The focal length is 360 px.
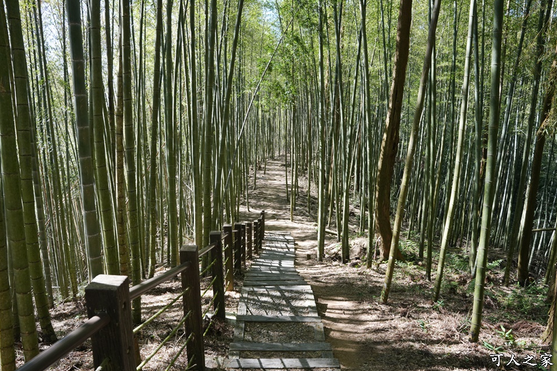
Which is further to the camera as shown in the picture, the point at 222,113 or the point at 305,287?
the point at 222,113

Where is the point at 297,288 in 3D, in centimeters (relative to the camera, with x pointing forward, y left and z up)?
(353, -19, -101)

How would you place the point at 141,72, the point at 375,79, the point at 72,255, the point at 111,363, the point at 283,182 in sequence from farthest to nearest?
the point at 283,182 → the point at 375,79 → the point at 72,255 → the point at 141,72 → the point at 111,363

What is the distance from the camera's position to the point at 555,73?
3205 millimetres

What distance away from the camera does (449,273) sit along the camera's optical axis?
15.5 ft

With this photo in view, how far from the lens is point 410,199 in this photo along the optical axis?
10.5m

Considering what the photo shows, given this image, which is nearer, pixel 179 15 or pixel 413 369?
pixel 413 369

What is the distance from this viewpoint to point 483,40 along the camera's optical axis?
4.42 metres

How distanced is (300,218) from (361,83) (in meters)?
5.40

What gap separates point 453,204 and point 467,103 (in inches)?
34.3

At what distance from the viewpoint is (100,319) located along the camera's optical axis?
105cm

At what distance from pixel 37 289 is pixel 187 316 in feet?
3.14

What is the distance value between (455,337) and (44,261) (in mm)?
3660

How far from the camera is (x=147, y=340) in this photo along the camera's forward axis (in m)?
2.41

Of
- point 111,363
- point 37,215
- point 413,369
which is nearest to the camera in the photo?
point 111,363

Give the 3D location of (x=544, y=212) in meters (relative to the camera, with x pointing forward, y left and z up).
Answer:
(8.60, -6.42, -0.66)

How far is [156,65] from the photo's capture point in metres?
2.54

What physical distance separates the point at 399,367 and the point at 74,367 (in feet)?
6.65

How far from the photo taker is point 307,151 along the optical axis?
15.7 metres

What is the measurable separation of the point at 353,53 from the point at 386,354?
7785 mm

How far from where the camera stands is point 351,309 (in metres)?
3.44

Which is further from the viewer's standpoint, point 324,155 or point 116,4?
point 324,155

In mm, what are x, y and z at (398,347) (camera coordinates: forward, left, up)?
(2657, -895, -1207)
